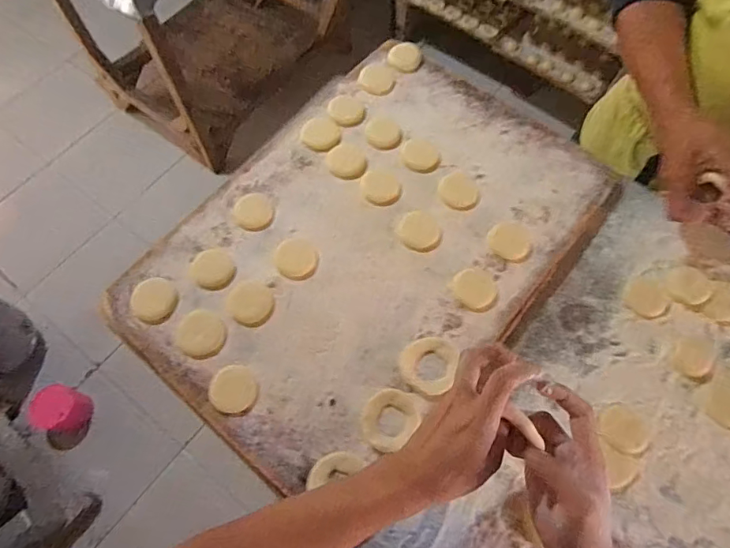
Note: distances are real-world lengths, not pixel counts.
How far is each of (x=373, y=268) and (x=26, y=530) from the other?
1219mm

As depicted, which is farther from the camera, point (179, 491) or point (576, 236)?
point (179, 491)

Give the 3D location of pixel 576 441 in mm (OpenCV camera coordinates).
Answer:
(182, 145, 404)

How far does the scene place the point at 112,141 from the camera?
1888 mm

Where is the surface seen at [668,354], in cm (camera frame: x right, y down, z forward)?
(38.1, 10.2, 58.7)

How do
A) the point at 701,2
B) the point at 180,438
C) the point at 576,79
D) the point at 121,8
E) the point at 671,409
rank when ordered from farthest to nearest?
the point at 576,79 → the point at 180,438 → the point at 121,8 → the point at 701,2 → the point at 671,409

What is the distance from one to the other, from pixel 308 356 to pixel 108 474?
3.881 feet

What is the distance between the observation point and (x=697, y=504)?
20.51 inches

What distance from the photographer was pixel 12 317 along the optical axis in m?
1.383

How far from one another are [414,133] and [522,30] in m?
1.371

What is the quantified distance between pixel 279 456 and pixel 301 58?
73.97 inches

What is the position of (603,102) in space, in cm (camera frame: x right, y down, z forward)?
(43.5, -31.3, 85.5)

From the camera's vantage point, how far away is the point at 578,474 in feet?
1.277

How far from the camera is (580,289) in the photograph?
24.73 inches

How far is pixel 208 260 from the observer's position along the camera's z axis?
625mm

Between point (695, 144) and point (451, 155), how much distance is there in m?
0.295

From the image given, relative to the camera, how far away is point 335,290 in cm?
60.4

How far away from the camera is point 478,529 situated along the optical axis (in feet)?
1.690

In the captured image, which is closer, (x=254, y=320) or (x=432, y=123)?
(x=254, y=320)

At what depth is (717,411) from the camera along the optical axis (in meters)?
0.561

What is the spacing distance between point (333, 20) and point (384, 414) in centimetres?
195.4

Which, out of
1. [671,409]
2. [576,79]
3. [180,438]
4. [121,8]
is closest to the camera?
[671,409]

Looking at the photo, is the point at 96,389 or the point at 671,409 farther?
the point at 96,389
